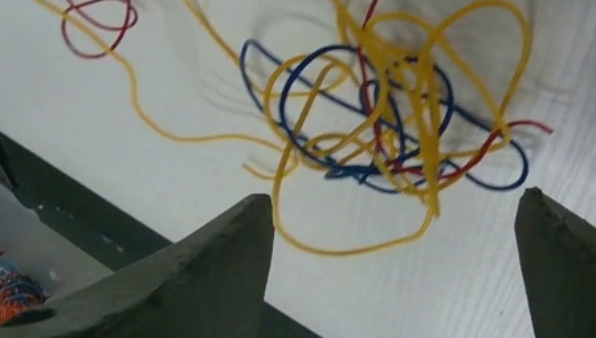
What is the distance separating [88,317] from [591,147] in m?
0.141

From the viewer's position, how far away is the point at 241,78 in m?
0.243

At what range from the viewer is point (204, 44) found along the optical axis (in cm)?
24.3

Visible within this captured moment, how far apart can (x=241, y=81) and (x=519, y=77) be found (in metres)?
0.124

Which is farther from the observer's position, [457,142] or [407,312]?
[407,312]

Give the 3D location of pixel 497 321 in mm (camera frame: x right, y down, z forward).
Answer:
(89, 69, 248)

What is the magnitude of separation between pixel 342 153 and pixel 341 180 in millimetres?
20

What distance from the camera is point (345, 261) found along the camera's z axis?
0.294 m

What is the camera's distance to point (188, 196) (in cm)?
35.4

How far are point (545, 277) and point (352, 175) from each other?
12.8 cm

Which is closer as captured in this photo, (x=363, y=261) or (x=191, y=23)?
(x=191, y=23)

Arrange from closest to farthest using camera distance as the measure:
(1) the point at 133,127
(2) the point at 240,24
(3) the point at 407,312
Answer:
(2) the point at 240,24, (3) the point at 407,312, (1) the point at 133,127

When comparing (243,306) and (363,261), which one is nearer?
(243,306)

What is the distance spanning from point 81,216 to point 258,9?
0.356m

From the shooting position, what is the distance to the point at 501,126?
6.76 inches

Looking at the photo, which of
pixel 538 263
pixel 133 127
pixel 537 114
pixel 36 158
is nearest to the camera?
pixel 538 263

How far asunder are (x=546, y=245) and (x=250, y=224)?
0.205 feet

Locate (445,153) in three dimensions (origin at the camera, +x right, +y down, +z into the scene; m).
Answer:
(0.052, -0.006, 0.196)

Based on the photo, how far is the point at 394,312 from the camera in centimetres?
29.8

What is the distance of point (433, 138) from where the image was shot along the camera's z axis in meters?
0.190

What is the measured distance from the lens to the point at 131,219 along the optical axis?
1.438 ft

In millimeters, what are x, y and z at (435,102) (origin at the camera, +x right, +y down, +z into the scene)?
(45, -22, 182)

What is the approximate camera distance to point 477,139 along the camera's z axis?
0.601 feet
